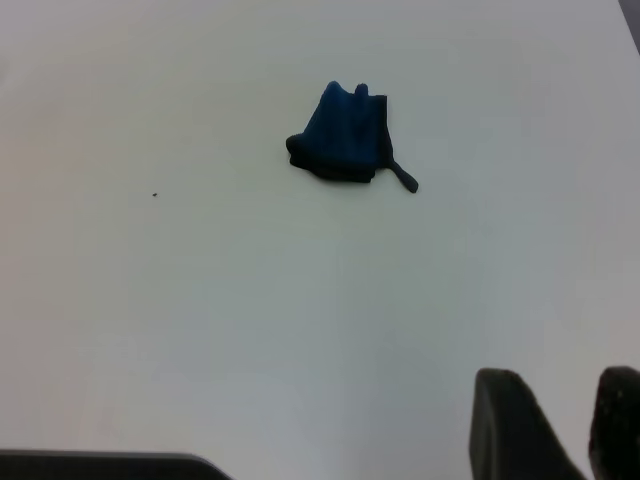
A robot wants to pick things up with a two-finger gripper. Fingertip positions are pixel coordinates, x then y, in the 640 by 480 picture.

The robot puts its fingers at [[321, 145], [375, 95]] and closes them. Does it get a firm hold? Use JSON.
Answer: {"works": false, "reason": "finger_hits_object"}

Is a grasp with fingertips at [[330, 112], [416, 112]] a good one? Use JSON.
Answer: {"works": false, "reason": "finger_hits_object"}

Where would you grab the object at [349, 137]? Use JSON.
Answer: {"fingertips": [[305, 118], [392, 121]]}

